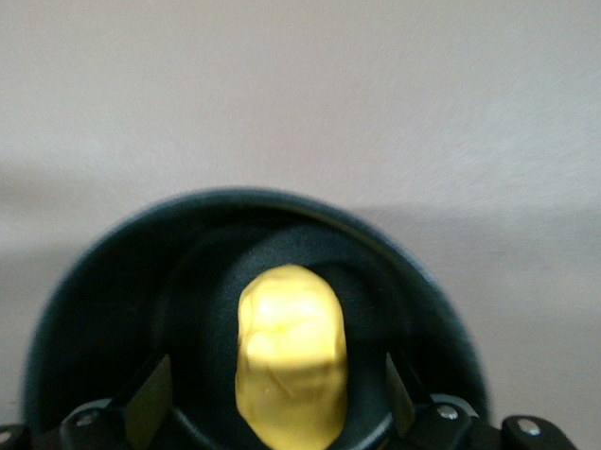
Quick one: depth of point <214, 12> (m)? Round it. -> 0.21 m
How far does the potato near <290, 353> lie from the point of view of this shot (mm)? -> 149 mm
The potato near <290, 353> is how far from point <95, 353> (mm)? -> 88 mm
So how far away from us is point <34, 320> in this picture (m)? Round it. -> 0.23 m
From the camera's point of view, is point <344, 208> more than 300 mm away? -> no
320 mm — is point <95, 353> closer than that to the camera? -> yes
